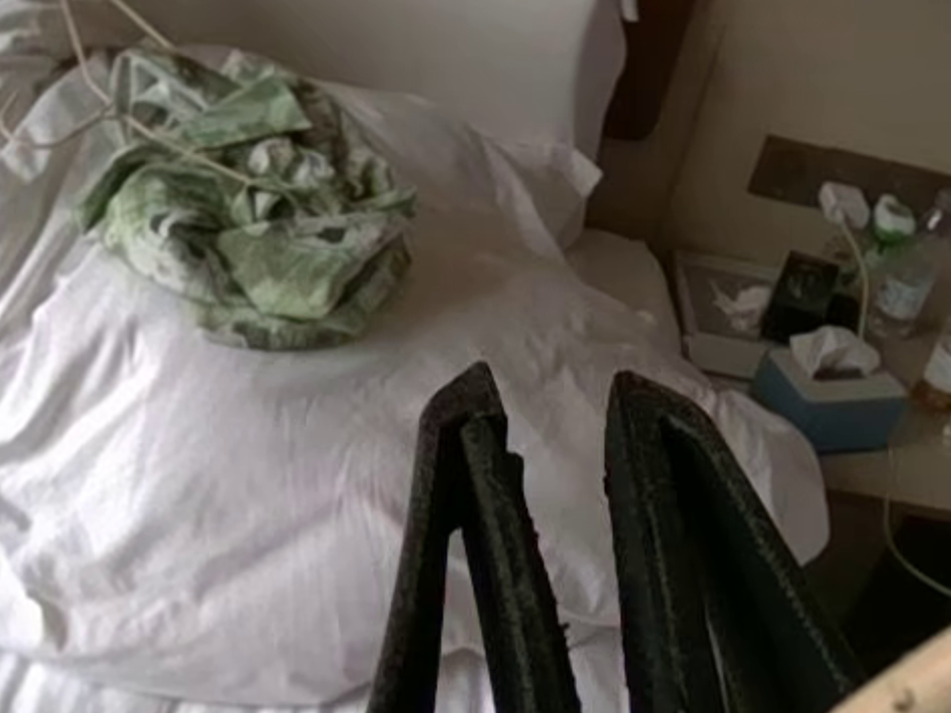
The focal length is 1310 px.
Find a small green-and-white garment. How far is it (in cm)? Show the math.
Pixel: (248, 210)
Opposite edges: (112, 83), (382, 309)
Apparent size = sqrt((382 - 112)^2 + (309 - 83)^2) = 352 px
Physical size ≈ 28.7 cm
Depth = focal length * physical size / apparent size = 1310 * 28.7 / 352 = 106.8 cm
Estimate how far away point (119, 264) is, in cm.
100.8
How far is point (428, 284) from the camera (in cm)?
112.0
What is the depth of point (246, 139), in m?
1.042
